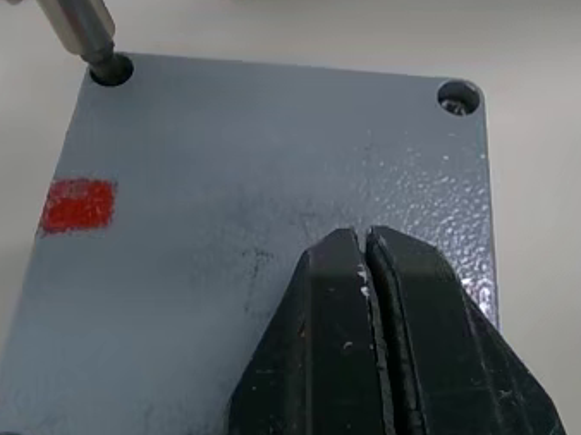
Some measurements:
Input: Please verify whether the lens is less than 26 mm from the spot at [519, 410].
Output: no
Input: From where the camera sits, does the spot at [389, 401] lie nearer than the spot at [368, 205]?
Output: yes
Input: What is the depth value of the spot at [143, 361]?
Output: roughly 92 mm
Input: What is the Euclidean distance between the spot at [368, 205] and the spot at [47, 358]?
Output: roughly 51 mm
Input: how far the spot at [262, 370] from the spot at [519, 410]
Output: roughly 30 mm
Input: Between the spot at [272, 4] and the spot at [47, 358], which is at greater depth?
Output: the spot at [272, 4]
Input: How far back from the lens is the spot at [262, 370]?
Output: roughly 80 mm
